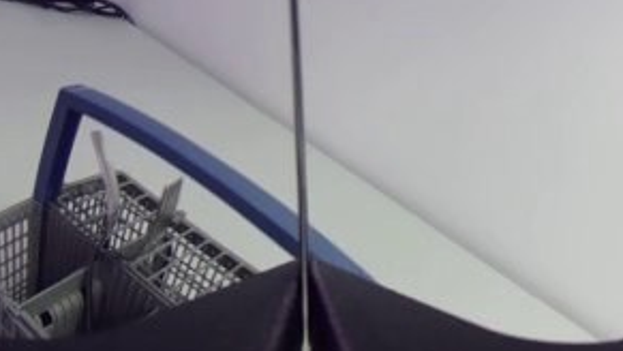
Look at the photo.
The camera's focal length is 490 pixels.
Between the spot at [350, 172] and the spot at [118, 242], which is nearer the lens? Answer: The spot at [118, 242], it seems.
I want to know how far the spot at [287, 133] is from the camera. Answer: Close to 0.844m.
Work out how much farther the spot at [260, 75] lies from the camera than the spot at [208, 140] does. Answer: 0.164m, approximately.
